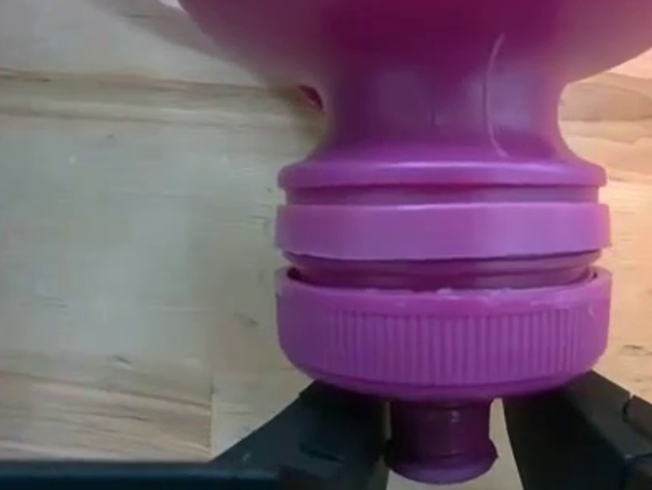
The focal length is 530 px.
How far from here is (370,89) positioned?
0.222ft

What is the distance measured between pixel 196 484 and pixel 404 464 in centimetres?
4.9

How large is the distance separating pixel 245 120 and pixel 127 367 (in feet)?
0.19

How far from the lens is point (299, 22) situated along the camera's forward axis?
0.215ft

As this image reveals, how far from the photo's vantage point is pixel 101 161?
115 mm

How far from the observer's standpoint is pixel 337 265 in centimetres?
6.7

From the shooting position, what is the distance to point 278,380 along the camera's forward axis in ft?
0.38

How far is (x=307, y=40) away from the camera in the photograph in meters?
0.07

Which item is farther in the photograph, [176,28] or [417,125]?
[176,28]

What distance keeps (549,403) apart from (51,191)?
0.337 feet

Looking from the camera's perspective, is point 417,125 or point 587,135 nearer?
point 417,125

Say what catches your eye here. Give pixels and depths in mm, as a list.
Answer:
- wooden table (55,267): 117 mm
- purple bottle (439,201): 62 mm

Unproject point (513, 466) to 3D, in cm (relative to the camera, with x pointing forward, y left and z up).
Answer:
(11.5, -4.3, -5.0)

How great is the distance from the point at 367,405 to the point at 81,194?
77 millimetres

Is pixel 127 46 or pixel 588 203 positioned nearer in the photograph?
pixel 588 203

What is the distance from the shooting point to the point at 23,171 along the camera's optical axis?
0.12m

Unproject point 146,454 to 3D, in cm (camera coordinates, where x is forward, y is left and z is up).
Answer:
(11.9, 3.8, -4.5)

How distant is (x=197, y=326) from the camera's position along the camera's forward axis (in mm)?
116
